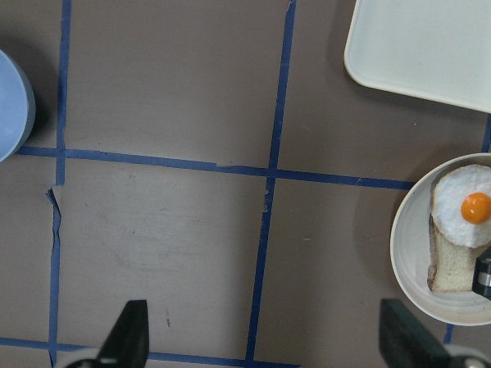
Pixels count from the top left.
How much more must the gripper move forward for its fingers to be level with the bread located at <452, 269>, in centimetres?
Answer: 26.5 cm
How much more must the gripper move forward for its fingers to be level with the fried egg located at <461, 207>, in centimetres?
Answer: 25.2 cm
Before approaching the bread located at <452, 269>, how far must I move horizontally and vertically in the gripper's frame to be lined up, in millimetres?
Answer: 241 mm to the right / 82 mm down
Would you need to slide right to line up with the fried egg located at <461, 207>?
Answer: yep
